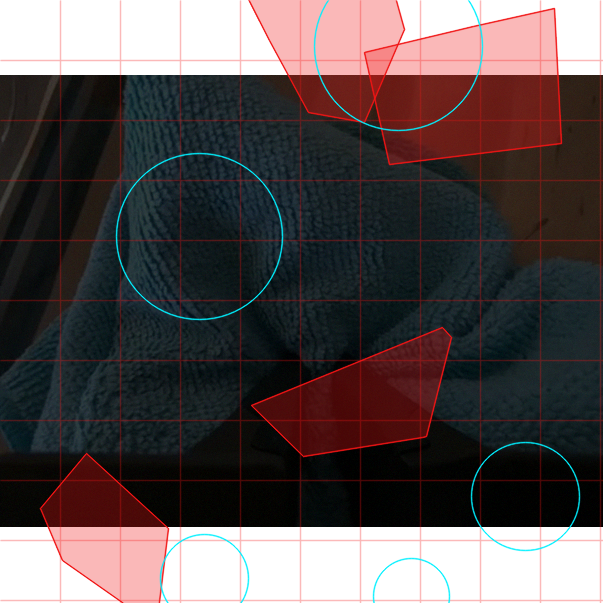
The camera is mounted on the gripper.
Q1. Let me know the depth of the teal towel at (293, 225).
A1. about 9.5 cm

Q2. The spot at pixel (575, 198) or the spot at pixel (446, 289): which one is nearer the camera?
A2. the spot at pixel (446, 289)

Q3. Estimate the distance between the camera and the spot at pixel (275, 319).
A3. about 9.6 cm

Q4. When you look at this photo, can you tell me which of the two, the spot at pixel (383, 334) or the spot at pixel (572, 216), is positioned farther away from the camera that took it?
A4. the spot at pixel (572, 216)

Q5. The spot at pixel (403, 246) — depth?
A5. about 10.1 cm

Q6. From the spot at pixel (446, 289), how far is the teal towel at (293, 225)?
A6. about 4.1 cm

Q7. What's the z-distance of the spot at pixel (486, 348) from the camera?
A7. about 9.1 cm

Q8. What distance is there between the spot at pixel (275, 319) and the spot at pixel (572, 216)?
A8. about 13.3 cm

